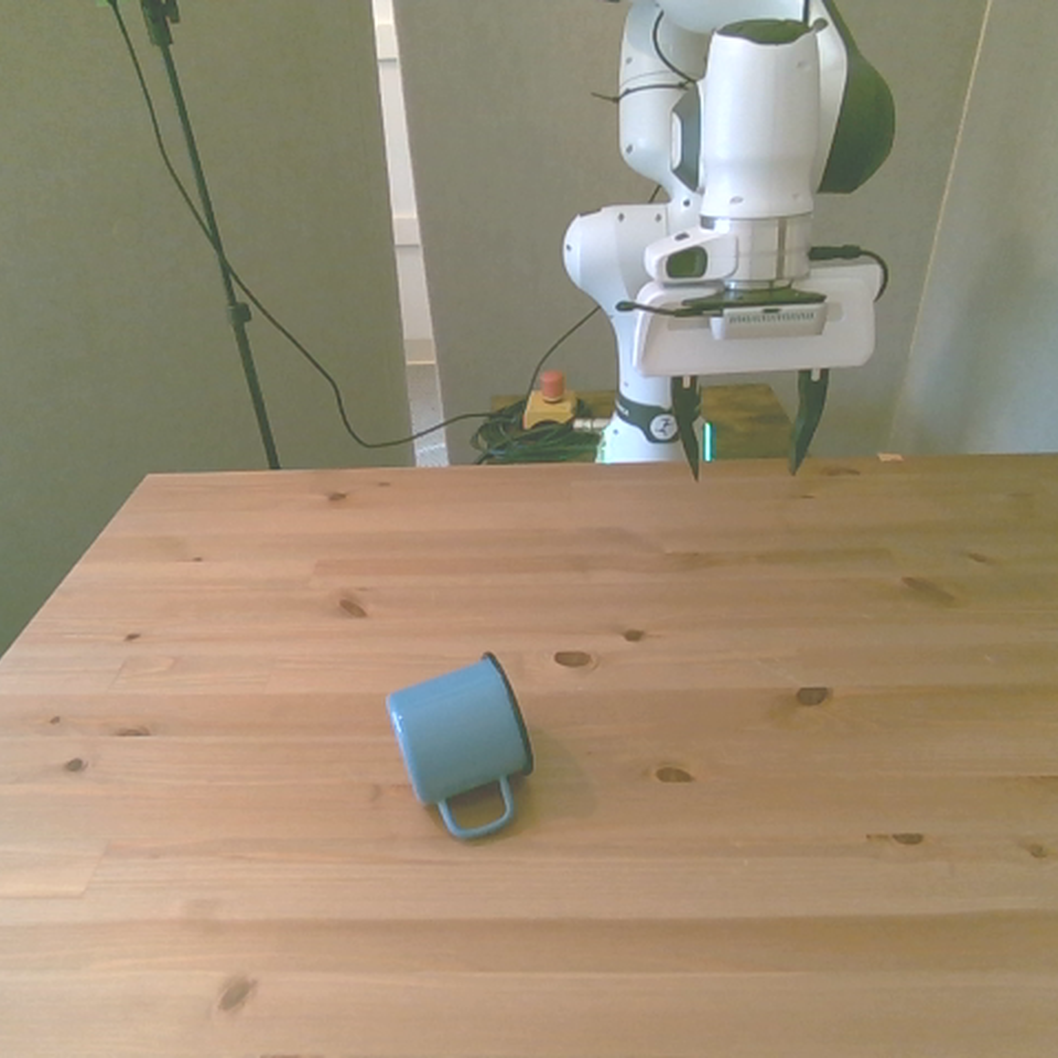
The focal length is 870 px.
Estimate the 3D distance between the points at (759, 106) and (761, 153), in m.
0.03
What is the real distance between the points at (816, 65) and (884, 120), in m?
0.12
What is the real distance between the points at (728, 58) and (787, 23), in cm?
5.3
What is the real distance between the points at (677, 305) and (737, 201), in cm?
8.8
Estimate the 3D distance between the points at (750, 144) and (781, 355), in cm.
16.8
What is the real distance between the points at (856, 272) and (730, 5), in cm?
30.6
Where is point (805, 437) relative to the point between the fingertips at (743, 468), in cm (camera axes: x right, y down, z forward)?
4.7, -2.5, -2.6
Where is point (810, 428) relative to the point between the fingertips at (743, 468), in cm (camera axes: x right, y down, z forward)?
4.9, -3.2, -3.0
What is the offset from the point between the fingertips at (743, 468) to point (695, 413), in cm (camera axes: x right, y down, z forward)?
-5.0, -4.5, -3.4
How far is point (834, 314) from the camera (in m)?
0.70
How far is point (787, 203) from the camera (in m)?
0.64
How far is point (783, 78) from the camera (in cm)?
59.9
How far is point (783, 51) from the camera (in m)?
0.60
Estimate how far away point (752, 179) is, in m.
0.63
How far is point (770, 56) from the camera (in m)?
0.60
